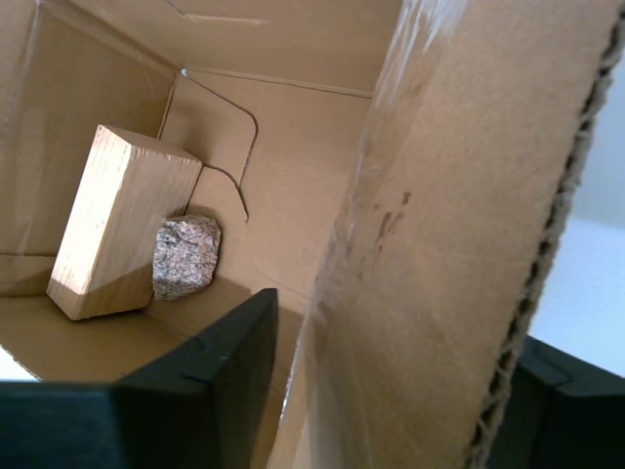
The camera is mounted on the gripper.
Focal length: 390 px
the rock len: 5.7cm
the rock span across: 4.0cm
